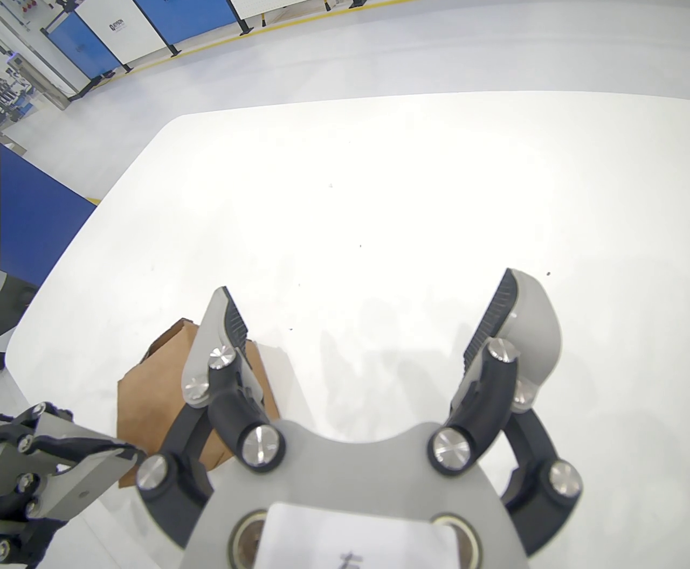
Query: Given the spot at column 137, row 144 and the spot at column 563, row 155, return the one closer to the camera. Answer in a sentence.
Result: Of the two, the spot at column 137, row 144 and the spot at column 563, row 155, the one nearest the camera is the spot at column 563, row 155.
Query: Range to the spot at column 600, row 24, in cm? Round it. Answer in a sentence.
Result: In camera coordinates, the spot at column 600, row 24 has a depth of 138 centimeters.
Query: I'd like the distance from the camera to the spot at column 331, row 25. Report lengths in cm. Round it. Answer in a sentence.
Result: The camera is separated from the spot at column 331, row 25 by 239 centimeters.
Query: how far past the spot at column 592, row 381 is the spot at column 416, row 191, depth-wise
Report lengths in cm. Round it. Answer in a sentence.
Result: Subtracting the depth of the spot at column 592, row 381 from that of the spot at column 416, row 191 gives 12 centimeters.
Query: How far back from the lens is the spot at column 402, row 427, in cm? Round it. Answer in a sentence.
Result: From where the picture was taken, the spot at column 402, row 427 is about 20 centimeters away.
